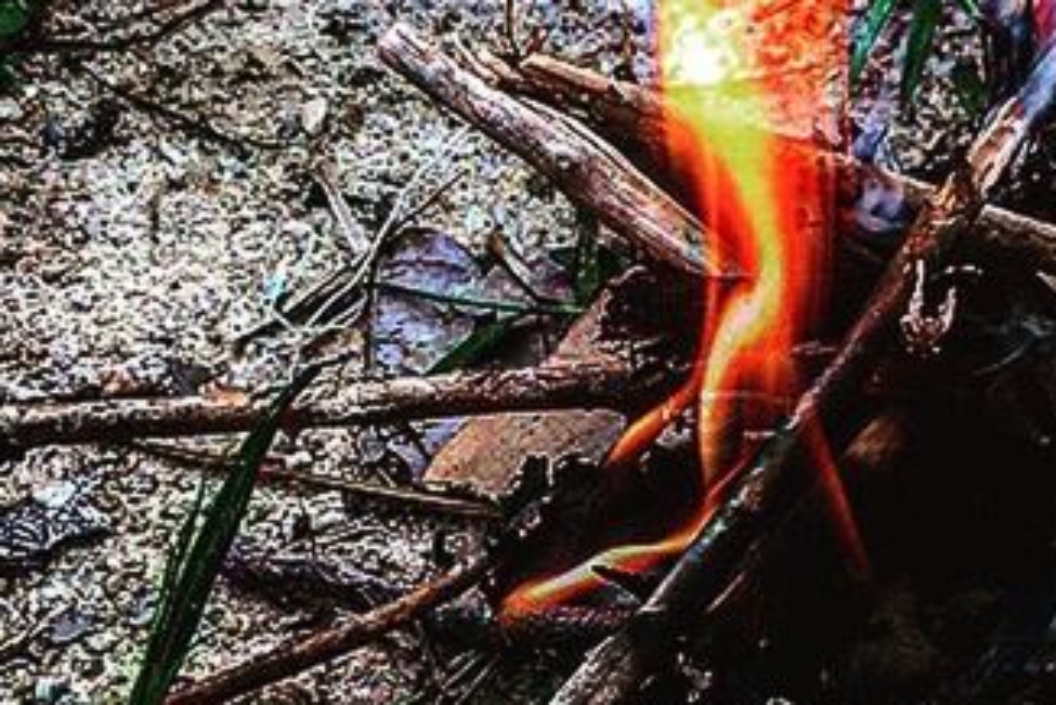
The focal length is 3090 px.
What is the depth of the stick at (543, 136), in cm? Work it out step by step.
Opposite edges: (389, 28), (707, 266)
Physical size ≈ 8.7 cm
Size in pixels = √((707 - 389)² + (266 - 28)²) = 397 px
Depth = focal length × physical size / size in pixels = 3090 × 8.7 / 397 = 67.7 cm
